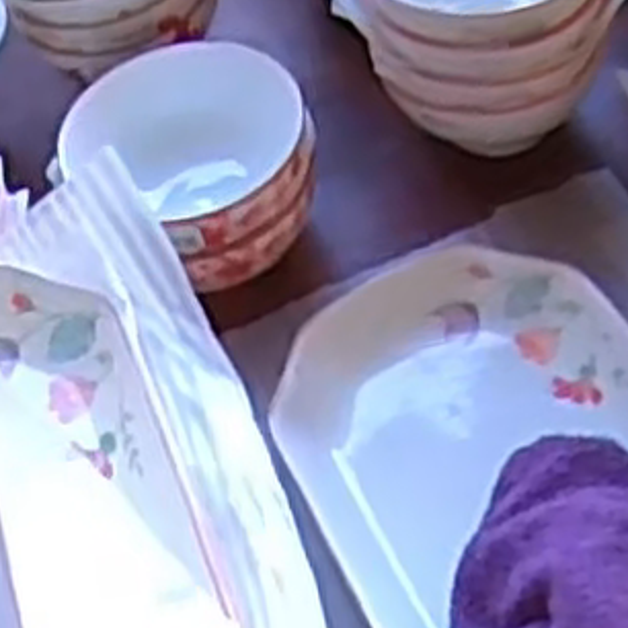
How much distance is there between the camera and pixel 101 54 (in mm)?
797

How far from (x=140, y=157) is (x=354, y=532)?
8.69 inches

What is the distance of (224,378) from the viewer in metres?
0.579

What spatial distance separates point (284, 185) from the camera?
2.311 ft

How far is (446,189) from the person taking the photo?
79.1 centimetres

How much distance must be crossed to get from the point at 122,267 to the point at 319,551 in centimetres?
15.8

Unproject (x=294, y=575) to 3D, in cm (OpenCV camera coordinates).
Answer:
(-0.7, 9.2, 52.3)

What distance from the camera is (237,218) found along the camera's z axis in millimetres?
695

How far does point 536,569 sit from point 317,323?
0.180m

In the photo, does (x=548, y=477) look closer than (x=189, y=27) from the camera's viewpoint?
Yes

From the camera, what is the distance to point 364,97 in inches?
31.37

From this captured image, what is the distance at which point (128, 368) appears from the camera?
0.579 m

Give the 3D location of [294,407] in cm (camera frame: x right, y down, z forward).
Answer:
(-0.9, 4.4, 69.1)

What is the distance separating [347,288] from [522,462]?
0.449 feet

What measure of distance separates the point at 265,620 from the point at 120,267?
160 millimetres

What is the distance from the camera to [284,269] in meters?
0.762

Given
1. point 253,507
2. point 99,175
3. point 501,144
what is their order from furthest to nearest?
point 501,144 → point 99,175 → point 253,507

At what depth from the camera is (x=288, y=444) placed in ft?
2.210

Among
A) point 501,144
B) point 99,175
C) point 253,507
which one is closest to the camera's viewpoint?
point 253,507

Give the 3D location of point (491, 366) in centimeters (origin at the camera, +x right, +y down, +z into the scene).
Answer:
(8.6, 2.5, 71.0)

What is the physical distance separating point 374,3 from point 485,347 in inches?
7.08

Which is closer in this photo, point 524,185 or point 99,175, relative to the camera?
point 99,175

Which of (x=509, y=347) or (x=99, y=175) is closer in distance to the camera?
(x=99, y=175)
